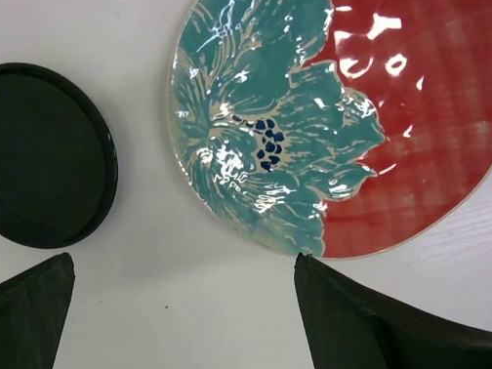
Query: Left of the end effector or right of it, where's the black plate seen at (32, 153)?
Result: Left.
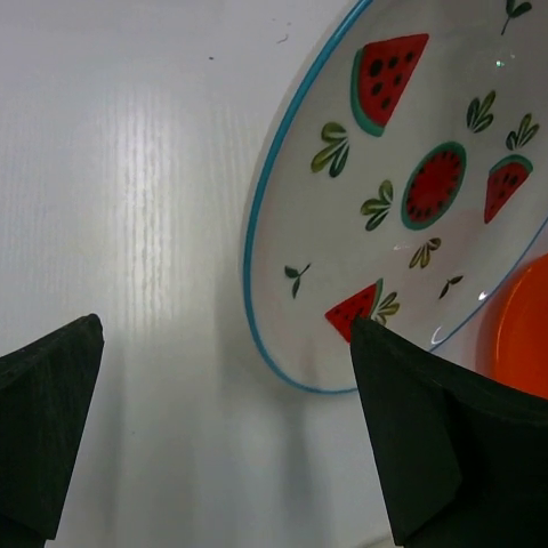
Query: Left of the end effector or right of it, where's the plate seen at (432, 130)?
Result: Right.
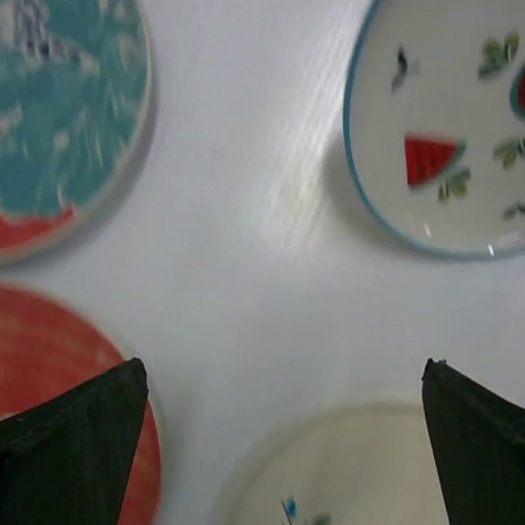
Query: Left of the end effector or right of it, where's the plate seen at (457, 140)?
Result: Right.
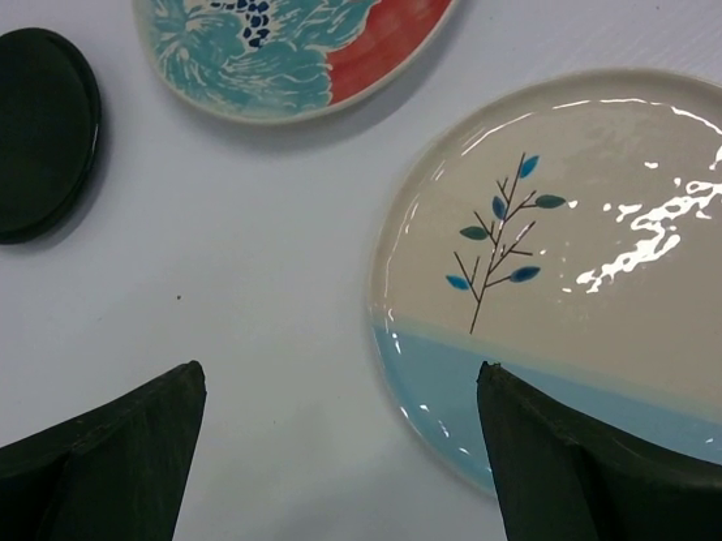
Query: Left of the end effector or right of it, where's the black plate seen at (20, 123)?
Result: Left.
